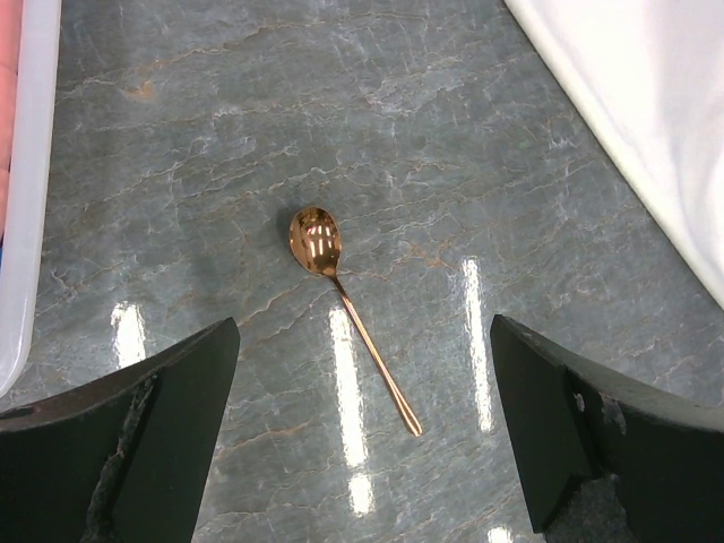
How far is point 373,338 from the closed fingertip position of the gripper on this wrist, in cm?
21.8

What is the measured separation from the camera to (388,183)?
0.370 m

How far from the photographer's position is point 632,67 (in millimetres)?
474

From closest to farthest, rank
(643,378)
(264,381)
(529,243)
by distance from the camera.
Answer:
1. (264,381)
2. (529,243)
3. (643,378)

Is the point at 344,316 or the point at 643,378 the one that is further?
the point at 643,378

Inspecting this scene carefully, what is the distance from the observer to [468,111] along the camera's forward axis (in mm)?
399

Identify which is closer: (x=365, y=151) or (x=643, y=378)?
(x=365, y=151)

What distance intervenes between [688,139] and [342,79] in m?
0.418

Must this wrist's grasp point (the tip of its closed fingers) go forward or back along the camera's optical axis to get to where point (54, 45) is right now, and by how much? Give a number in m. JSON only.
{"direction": "forward", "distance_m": 0.052}

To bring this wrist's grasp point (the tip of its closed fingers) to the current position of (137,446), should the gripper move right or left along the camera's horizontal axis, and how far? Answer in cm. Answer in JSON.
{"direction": "left", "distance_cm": 4.3}

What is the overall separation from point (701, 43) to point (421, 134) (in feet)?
1.312

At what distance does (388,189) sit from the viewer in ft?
1.214

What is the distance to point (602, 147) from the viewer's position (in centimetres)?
46.0

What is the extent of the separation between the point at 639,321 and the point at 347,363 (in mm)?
332

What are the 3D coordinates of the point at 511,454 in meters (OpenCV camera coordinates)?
(0.134, 0.170, 0.413)

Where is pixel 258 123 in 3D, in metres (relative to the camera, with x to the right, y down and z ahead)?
(-0.083, -0.112, 0.332)

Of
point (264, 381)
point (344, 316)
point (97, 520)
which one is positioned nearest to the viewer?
point (97, 520)

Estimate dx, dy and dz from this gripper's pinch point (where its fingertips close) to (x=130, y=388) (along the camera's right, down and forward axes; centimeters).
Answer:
(-4.6, 0.4, -6.2)

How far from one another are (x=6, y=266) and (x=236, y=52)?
0.218 meters

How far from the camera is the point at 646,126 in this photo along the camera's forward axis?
48.0 centimetres

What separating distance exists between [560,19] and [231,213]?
37.6 cm

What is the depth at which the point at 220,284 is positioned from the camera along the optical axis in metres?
0.322

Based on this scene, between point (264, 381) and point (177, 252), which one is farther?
point (264, 381)

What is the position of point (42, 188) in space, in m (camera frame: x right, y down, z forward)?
(-0.147, -0.038, 0.198)

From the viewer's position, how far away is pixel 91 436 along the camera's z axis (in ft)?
0.234

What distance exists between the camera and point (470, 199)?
0.399 metres

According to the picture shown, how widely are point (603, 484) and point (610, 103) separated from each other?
1.596 ft
